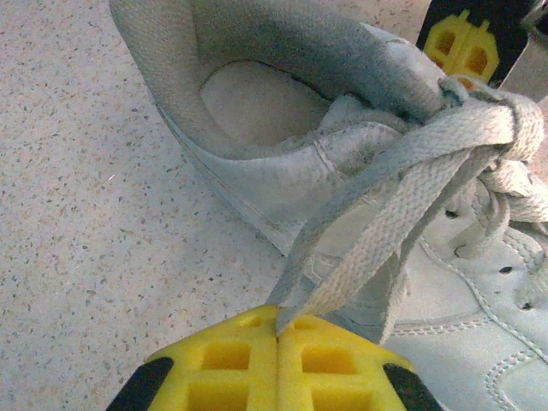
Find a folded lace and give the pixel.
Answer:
(403,170)

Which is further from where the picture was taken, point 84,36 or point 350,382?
point 84,36

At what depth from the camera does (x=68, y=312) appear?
19.3 centimetres

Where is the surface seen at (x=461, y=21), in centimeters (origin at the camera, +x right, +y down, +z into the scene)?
(8.3, -8.2, 14.7)

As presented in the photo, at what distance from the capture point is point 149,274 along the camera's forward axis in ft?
0.634

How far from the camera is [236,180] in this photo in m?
0.113

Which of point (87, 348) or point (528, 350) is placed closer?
point (528, 350)

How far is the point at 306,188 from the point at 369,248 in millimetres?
32

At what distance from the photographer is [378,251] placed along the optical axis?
0.245 ft

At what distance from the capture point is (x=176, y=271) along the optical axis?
192mm

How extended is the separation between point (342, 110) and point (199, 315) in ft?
0.437

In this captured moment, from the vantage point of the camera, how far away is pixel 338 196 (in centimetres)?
8.3

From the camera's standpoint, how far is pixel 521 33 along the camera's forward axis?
12.8cm

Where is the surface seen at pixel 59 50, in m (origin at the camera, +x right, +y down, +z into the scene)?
(-0.173, -0.125, 0.265)

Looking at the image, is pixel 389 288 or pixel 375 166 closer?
pixel 375 166

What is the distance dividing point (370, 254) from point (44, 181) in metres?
0.235

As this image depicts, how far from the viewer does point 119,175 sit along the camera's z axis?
0.218 m

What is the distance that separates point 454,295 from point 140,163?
19.3 centimetres
